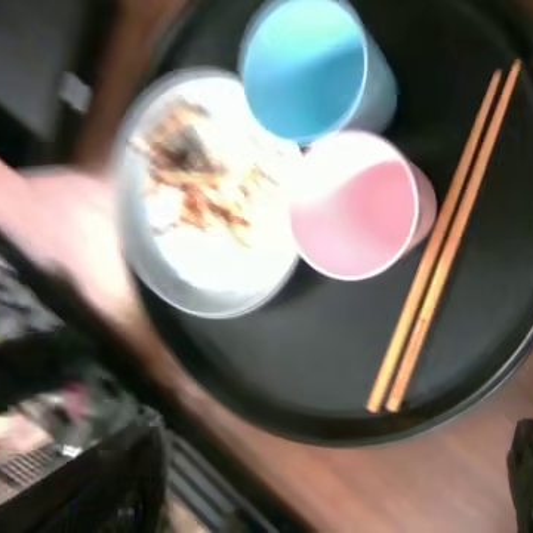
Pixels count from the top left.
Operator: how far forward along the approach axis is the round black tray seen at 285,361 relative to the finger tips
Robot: ~9.7 in
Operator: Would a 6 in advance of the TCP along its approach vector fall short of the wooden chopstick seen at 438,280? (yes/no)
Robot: yes
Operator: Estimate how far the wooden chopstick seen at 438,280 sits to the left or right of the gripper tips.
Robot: right 2.7 in
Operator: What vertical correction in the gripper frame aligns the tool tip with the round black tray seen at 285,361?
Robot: down 6.3 in
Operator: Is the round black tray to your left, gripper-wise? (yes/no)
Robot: yes
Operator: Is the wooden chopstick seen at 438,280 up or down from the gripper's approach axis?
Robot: down
